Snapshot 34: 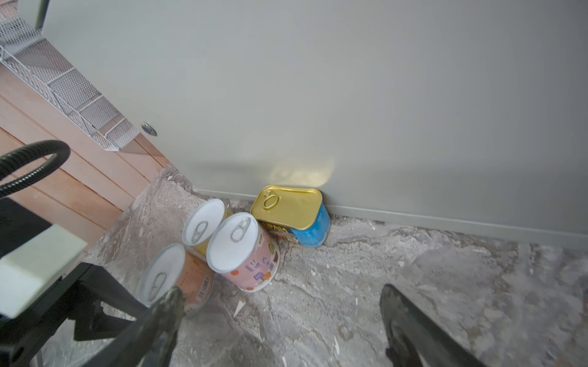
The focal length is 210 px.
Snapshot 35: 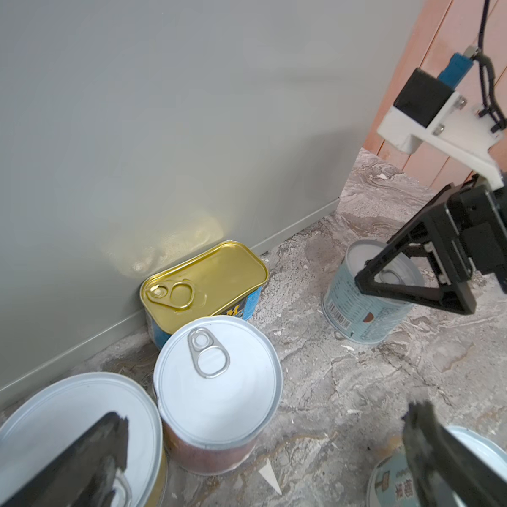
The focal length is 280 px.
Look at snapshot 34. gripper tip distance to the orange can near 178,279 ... 213 mm
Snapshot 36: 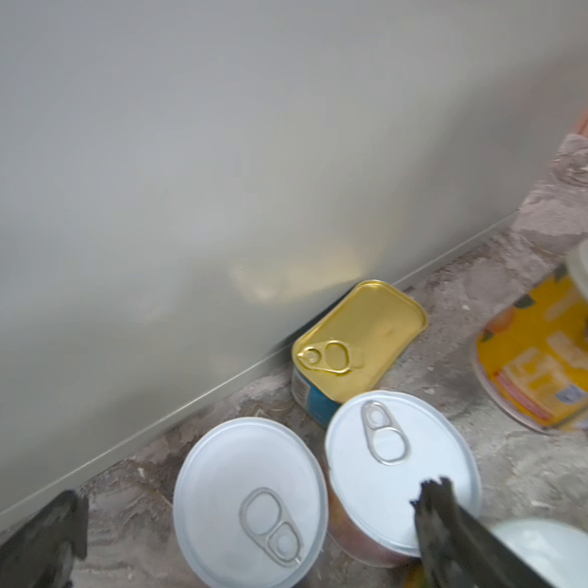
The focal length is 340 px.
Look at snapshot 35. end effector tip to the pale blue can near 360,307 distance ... 181 mm
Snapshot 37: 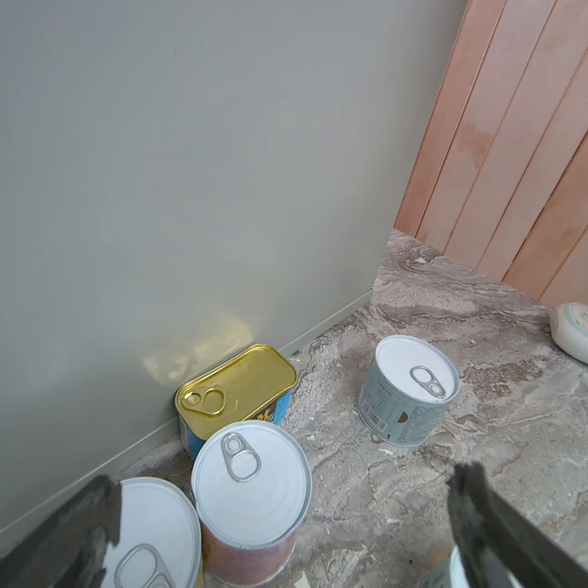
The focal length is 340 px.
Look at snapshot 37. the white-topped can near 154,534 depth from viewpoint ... 182 mm
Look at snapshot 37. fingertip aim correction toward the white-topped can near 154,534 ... 67 mm to the left, then 101 mm down
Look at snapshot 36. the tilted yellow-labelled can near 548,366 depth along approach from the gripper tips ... 66 mm
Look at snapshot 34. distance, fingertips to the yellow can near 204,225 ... 235 mm
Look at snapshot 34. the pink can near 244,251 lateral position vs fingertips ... 38 mm to the left
